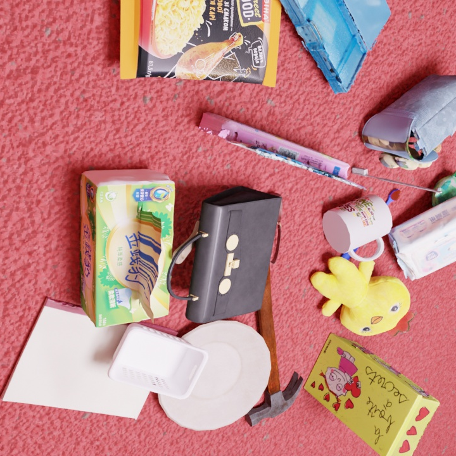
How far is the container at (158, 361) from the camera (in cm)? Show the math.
Opposite edges: (116, 348), (200, 376)
Real size ≈ 12.6 cm
Size in pixels = √((200 − 116)² + (376 − 348)²) = 89 px
Focal length ≈ 580 px
Depth = focal length × real size ÷ size in pixels = 580 × 12.6 ÷ 89 = 82.1 cm
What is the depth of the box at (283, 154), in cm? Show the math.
Opposite edges: (199, 124), (365, 188)
Real size ≈ 24.7 cm
Size in pixels = √((365 − 199)² + (188 − 124)²) = 178 px
Depth = focal length × real size ÷ size in pixels = 580 × 24.7 ÷ 178 = 80.5 cm
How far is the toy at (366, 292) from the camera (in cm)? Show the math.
Opposite edges: (314, 288), (407, 288)
Real size ≈ 16.4 cm
Size in pixels = 407 − 314 = 93 px
Depth = focal length × real size ÷ size in pixels = 580 × 16.4 ÷ 93 = 102.3 cm
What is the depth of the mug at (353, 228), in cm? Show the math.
Opposite edges: (322, 224), (392, 224)
Real size ≈ 11.8 cm
Size in pixels = 392 − 322 = 70 px
Depth = focal length × real size ÷ size in pixels = 580 × 11.8 ÷ 70 = 97.8 cm
